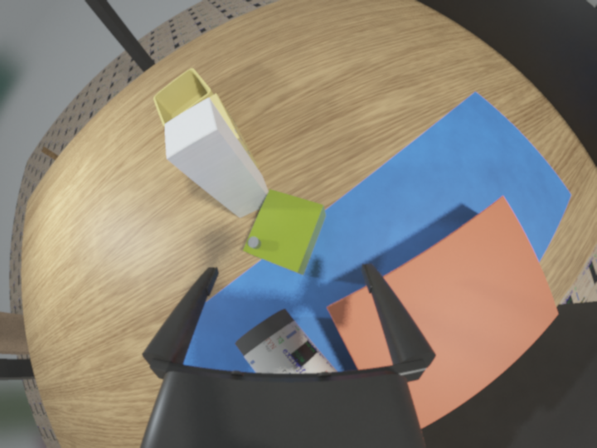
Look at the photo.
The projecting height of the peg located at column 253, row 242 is 1 centimeter.
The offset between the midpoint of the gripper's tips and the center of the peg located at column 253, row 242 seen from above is 6 centimeters.
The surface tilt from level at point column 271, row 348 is 12 deg.
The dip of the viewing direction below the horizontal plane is 70 deg.
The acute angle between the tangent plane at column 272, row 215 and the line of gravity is 90 deg.
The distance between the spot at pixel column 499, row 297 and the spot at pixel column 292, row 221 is 22 centimeters.
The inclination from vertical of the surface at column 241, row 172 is 0 deg.
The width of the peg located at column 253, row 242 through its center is 1 centimeter.
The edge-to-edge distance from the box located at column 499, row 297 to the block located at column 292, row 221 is 4 centimeters.
